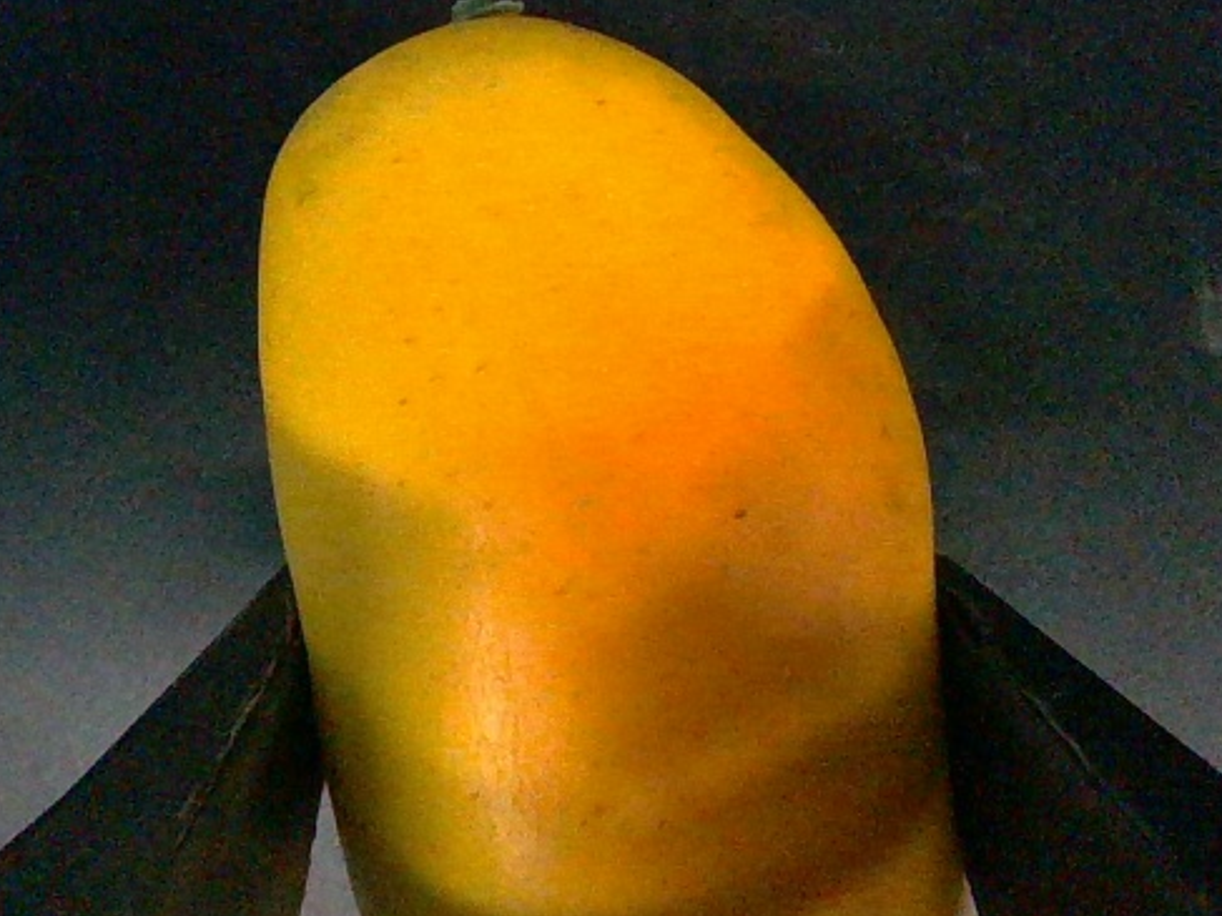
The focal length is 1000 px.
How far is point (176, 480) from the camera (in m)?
0.13
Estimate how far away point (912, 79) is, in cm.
12.8
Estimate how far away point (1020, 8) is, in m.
0.13
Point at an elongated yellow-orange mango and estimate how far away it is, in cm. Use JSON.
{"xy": [600, 455], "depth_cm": 7.3}
